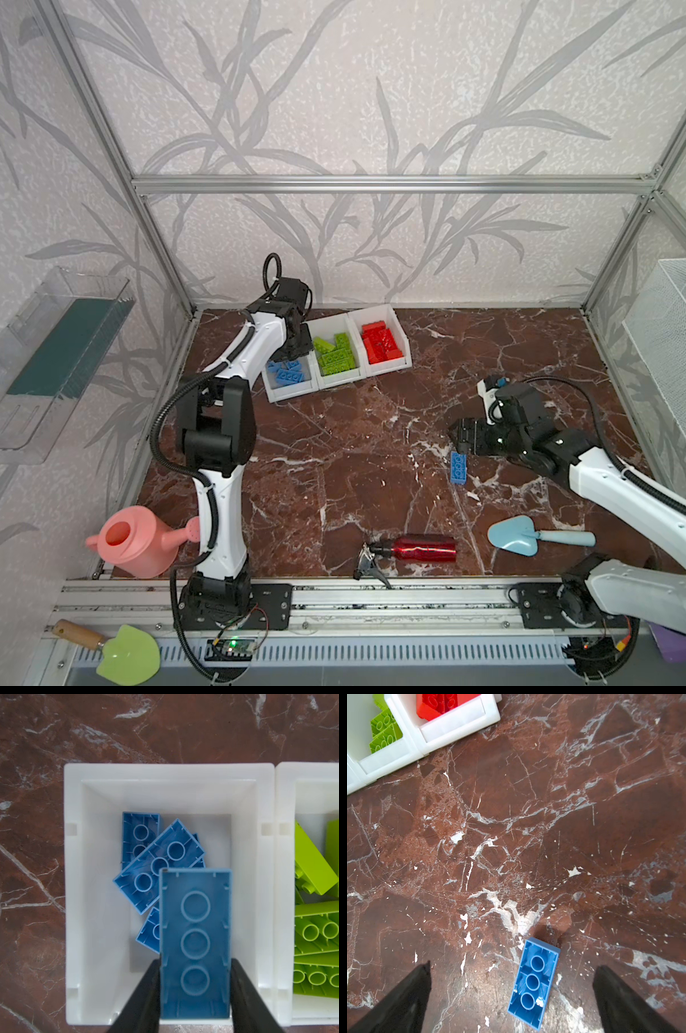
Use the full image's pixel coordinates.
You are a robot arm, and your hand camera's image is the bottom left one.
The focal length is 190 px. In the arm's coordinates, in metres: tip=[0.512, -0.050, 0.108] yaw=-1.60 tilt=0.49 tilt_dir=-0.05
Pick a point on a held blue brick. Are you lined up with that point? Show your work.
Held blue brick: pixel (195, 913)
Where the gripper would land: (193, 972)
Offset right in the picture ≈ 0.001 m
Offset up in the picture ≈ 0.030 m
Picture right, in the arm's axes = (cos(yaw), sin(yaw)) = (cos(-1.60), sin(-1.60)) = (-0.029, -1.000)
Picture up, in the arm's axes = (-sin(yaw), cos(yaw)) = (1.000, -0.029)
Move = offset right × picture right + offset up × picture up = 0.001 × (-0.029, -1.000) + 0.030 × (1.000, -0.029) = (0.030, -0.002) m
Goal = tip + move = (0.512, -0.050) + (0.030, -0.002) = (0.542, -0.052) m
Length of the move = √(0.030² + (-0.002)²) = 0.030 m
Lined up (within 0.02 m)? 0.030 ≥ 0.02, so no
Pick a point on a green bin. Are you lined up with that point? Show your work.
Green bin: pixel (284, 899)
Where the gripper would land: (193, 972)
Offset right in the picture ≈ 0.052 m
Offset up in the picture ≈ 0.032 m
Picture right, in the arm's axes = (cos(yaw), sin(yaw)) = (cos(-1.60), sin(-1.60)) = (-0.029, -1.000)
Picture up, in the arm's axes = (-sin(yaw), cos(yaw)) = (1.000, -0.029)
Move = offset right × picture right + offset up × picture up = 0.052 × (-0.029, -1.000) + 0.032 × (1.000, -0.029) = (0.030, -0.053) m
Goal = tip + move = (0.512, -0.050) + (0.030, -0.053) = (0.542, -0.103) m
Length of the move = √(0.030² + (-0.053)²) = 0.061 m
Lined up (within 0.02 m)? 0.061 ≥ 0.02, so no
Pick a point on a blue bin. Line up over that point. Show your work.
Blue bin: pixel (75, 899)
Where the gripper would land: (193, 972)
Offset right in the picture ≈ -0.068 m
Offset up in the picture ≈ 0.032 m
Picture right, in the arm's axes = (cos(yaw), sin(yaw)) = (cos(-1.60), sin(-1.60)) = (-0.029, -1.000)
Picture up, in the arm's axes = (-sin(yaw), cos(yaw)) = (1.000, -0.029)
Move = offset right × picture right + offset up × picture up = -0.068 × (-0.029, -1.000) + 0.032 × (1.000, -0.029) = (0.034, 0.067) m
Goal = tip + move = (0.512, -0.050) + (0.034, 0.067) = (0.546, 0.017) m
Length of the move = √(0.034² + 0.067²) = 0.075 m
Lined up before the move (within 0.02 m)? 0.075 ≥ 0.02, so no
